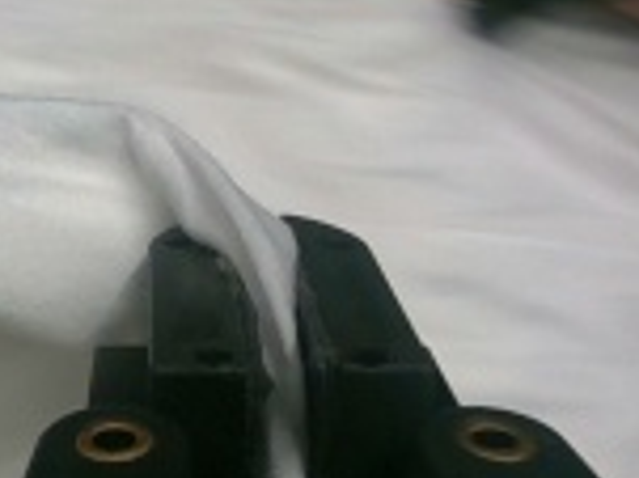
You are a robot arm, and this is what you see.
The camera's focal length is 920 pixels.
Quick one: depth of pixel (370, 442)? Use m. I'd estimate 0.082 meters.
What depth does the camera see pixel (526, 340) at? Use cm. Pixel (526, 340) sits about 28.1 centimeters away.
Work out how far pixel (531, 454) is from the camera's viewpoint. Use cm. I'd say 7.5 centimeters.
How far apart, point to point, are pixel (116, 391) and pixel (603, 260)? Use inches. approx 9.6 inches
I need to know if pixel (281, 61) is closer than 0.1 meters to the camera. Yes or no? no
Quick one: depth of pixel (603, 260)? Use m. About 0.304 meters.
